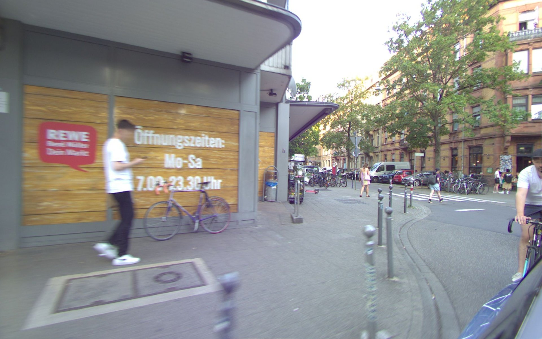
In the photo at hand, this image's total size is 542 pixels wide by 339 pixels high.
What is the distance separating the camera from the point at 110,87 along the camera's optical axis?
4915mm

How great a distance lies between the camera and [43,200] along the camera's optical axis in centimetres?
451

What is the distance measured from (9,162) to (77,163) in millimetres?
848

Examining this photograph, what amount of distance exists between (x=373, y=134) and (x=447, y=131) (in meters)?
23.2

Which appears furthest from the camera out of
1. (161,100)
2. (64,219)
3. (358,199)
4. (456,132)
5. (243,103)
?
(456,132)

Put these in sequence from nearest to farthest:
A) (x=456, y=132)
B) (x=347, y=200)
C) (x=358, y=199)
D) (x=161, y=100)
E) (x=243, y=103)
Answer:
(x=161, y=100) → (x=243, y=103) → (x=347, y=200) → (x=358, y=199) → (x=456, y=132)

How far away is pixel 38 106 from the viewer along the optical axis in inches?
176

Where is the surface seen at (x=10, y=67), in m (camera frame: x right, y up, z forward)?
(-3.89, 1.43, 4.24)

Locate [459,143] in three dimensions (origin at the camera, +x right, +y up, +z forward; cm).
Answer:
(1983, 231, 2896)

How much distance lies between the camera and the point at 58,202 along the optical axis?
15.1 ft

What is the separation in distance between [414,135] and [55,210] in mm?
28723

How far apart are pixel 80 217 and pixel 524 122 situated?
3011cm

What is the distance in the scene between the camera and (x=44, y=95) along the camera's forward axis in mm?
4509

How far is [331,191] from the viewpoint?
639 inches

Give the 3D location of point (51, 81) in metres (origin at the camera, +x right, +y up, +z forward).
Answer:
(-3.47, 1.31, 4.51)

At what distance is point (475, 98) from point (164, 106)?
25.2 m

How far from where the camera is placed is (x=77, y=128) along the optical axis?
15.5ft

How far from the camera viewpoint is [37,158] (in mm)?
4487

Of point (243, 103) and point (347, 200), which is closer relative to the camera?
point (243, 103)

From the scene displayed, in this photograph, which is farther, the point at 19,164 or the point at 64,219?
the point at 64,219

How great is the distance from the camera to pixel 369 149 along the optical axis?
149ft

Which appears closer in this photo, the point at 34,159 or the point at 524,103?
the point at 34,159

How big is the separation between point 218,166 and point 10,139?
10.9 ft
